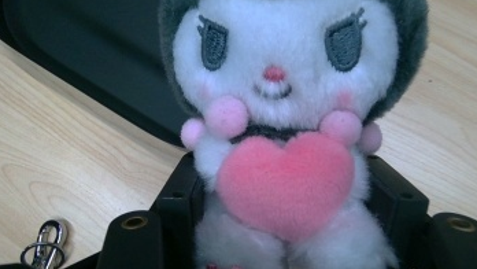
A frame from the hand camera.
0.04 m: is the pink heart at (284,185) wider than that? Answer: no
